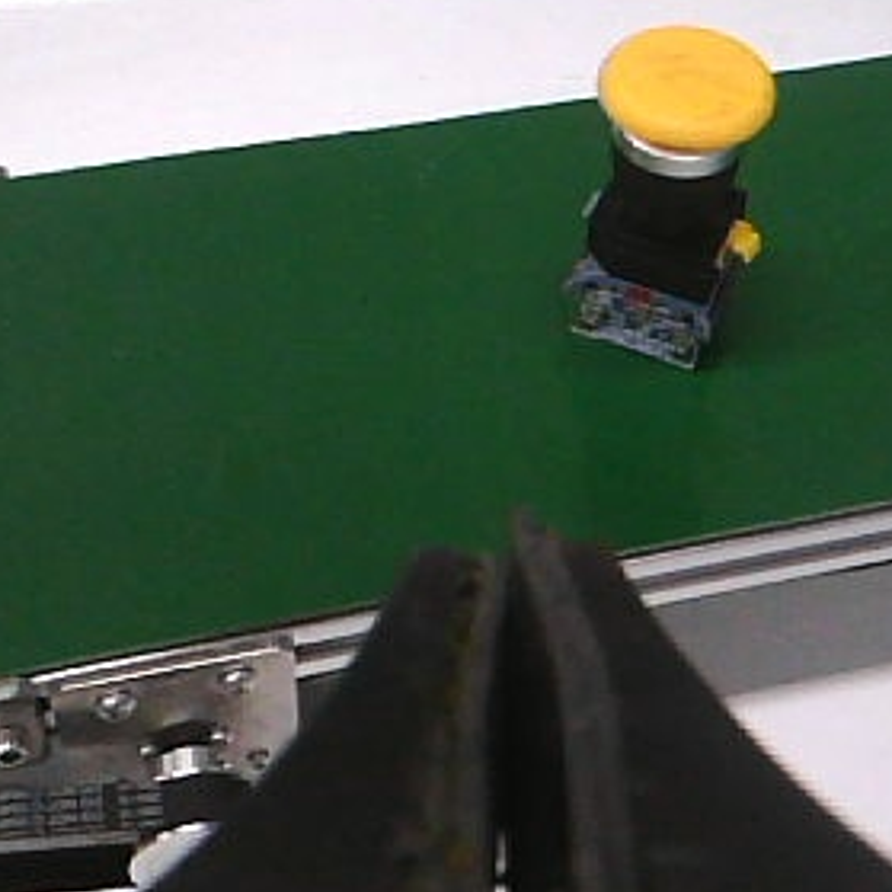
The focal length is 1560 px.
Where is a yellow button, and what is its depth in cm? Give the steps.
Location: (682, 87)
Edges: (599, 89), (775, 89)
Size in pixels = 775 - 599 = 176 px
True size ~ 3.6 cm
Distance = focal length * true size / size in pixels = 1560 * 3.6 / 176 = 31.9 cm
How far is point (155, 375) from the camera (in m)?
0.37
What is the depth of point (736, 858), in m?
0.07
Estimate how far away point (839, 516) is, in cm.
34.5
